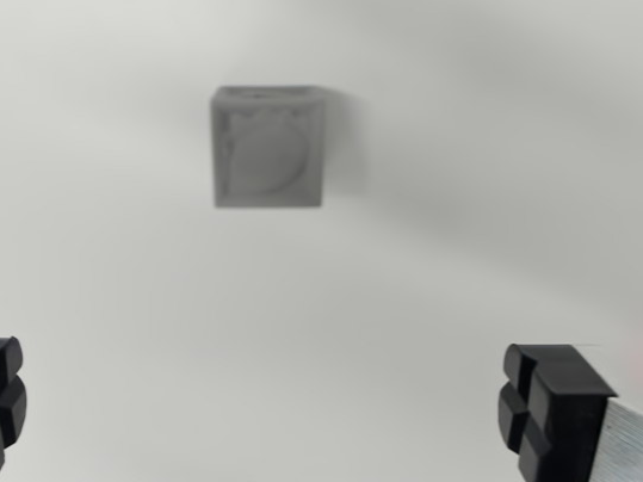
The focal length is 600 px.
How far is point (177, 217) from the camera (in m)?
0.356
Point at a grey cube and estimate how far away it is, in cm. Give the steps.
Location: (267, 127)
Edge pixels: (214, 146), (322, 146)
Apparent span = 322 - 214 = 108 px
Actual span ≈ 5.2 cm
Depth = focal length × actual span / apparent span = 600 × 5.2 / 108 = 28.9 cm
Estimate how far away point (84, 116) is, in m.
0.340
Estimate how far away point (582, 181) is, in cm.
34.8
